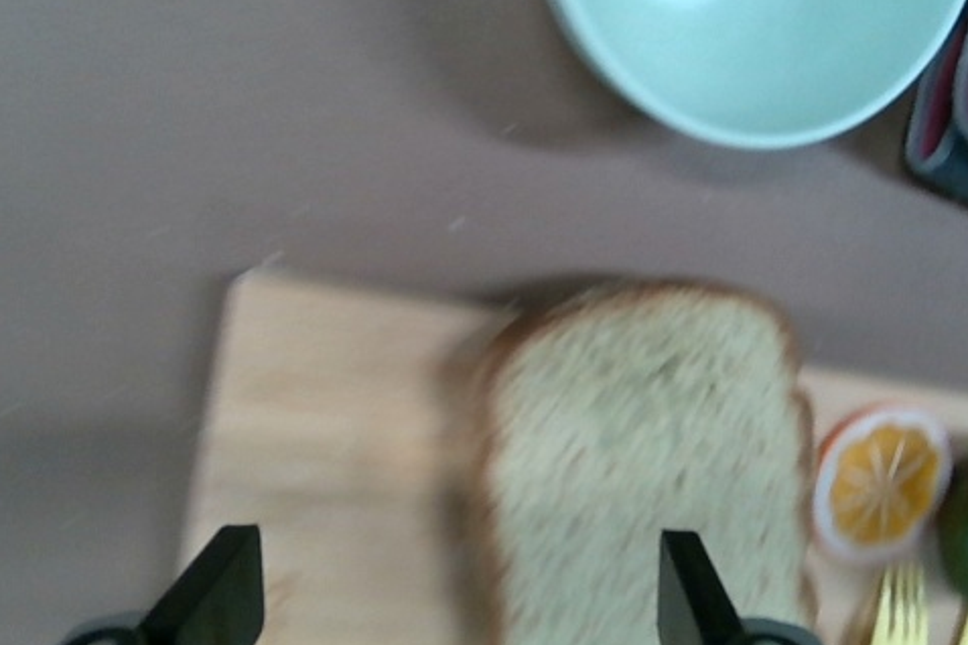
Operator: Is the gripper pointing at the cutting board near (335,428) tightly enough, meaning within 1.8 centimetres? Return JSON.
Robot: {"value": false}
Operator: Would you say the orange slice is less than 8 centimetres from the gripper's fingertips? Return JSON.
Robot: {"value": false}
